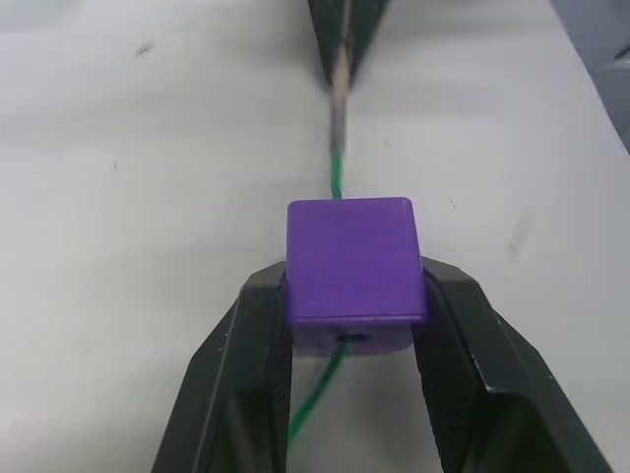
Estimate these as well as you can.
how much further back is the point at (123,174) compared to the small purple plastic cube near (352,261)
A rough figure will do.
~5 cm

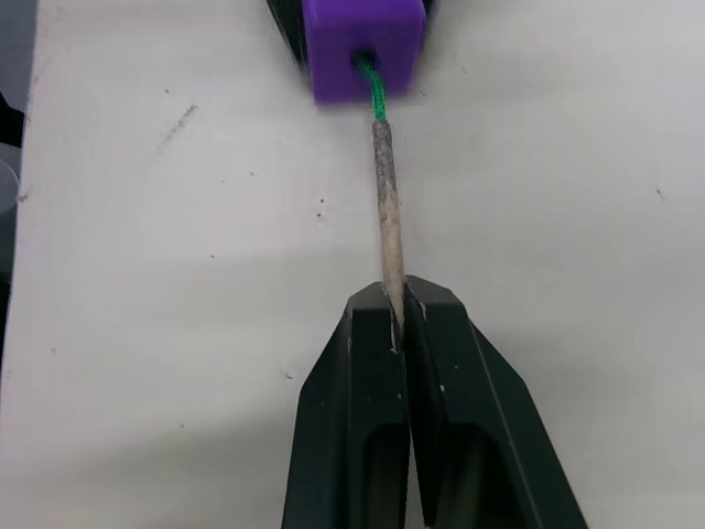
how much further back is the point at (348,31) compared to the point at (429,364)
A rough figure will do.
~3 cm

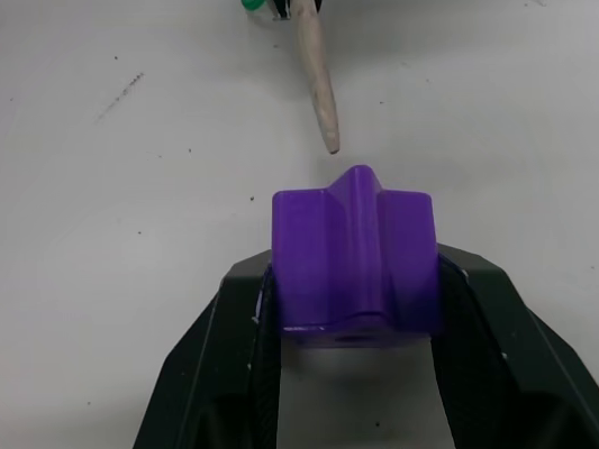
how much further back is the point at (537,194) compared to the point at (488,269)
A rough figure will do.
~4 cm

